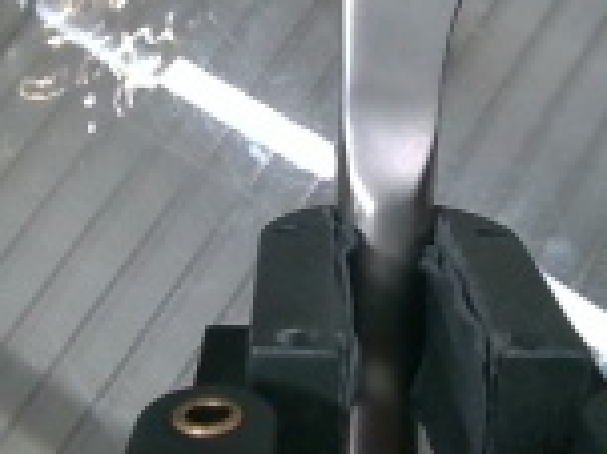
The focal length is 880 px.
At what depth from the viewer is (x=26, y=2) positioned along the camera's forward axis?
17.3 centimetres

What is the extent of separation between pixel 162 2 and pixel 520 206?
3.20 inches

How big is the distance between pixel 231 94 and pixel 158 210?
0.027m

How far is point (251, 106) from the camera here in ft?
0.557

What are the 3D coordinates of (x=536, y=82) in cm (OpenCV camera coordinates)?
(4.5, -2.8, 16.9)

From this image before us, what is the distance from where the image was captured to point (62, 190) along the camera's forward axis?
16.7cm

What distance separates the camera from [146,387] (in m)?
0.157

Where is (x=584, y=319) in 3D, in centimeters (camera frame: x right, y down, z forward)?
(5.0, 1.6, 15.5)

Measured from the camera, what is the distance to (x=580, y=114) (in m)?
0.166

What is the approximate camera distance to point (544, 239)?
159 millimetres

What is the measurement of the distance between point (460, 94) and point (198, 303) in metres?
0.064

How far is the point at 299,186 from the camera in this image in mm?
165

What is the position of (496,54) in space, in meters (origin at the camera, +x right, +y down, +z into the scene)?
(0.038, -0.034, 0.171)

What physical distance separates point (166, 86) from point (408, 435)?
10.2 cm

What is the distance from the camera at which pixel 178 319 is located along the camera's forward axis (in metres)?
0.160

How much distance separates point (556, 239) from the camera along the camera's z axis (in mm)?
159
